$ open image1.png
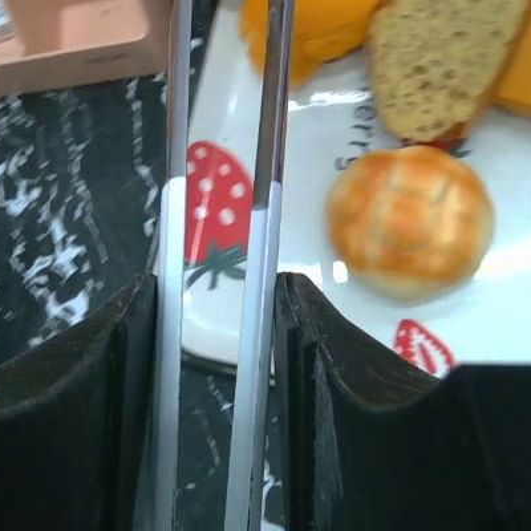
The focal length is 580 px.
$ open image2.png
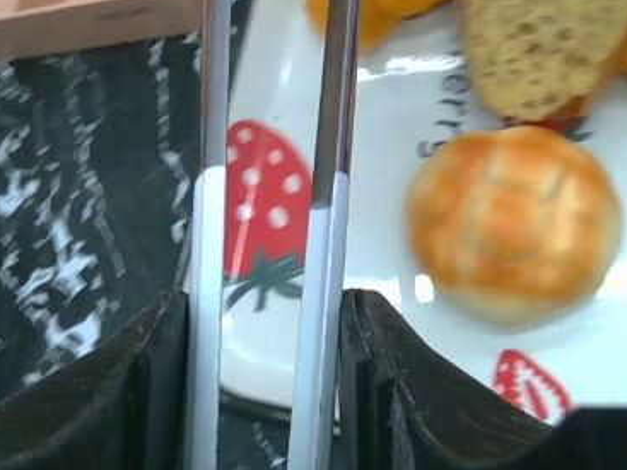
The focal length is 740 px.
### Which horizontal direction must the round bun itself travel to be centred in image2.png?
Left

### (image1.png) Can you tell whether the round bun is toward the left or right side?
Right

